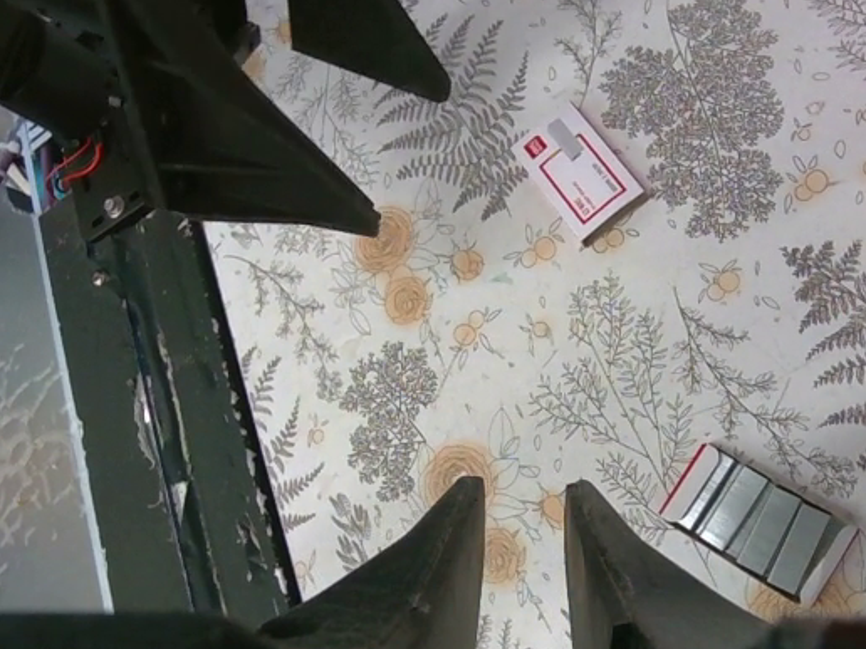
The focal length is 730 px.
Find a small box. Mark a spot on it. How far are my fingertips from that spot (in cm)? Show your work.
Where the fingertips would meet: at (523, 497), depth ≈ 14.9 cm
Small box: at (586, 181), depth ≈ 36.0 cm
Ahead = object depth − fingertip depth = 36.0 − 14.9 = 21.1 cm
Right of the fingertips ≈ 3.0 cm
Down from the fingertips ≈ -13.0 cm
Total distance = √(ahead² + right² + down²) = √(21.1² + 3.0² + (-13.0)²) = 25.0 cm
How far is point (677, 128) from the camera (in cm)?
35.9
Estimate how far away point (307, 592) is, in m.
0.390
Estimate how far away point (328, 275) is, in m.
0.420
